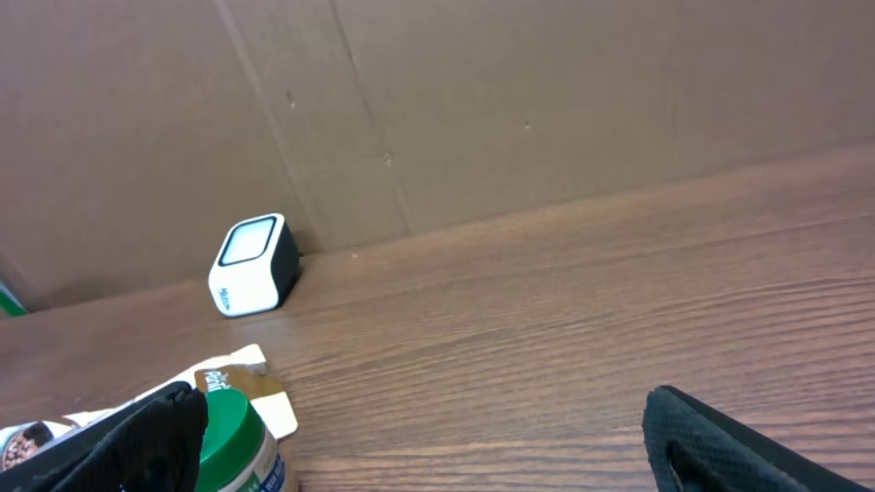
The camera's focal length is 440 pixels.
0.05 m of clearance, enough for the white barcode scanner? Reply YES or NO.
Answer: NO
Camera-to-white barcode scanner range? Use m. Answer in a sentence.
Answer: The camera is separated from the white barcode scanner by 0.547 m.
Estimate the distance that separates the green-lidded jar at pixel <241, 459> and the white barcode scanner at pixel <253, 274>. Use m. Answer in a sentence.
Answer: The green-lidded jar at pixel <241, 459> and the white barcode scanner at pixel <253, 274> are 0.326 m apart.
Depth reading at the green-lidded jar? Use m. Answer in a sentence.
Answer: Along the camera's viewing axis, the green-lidded jar is 0.254 m out.
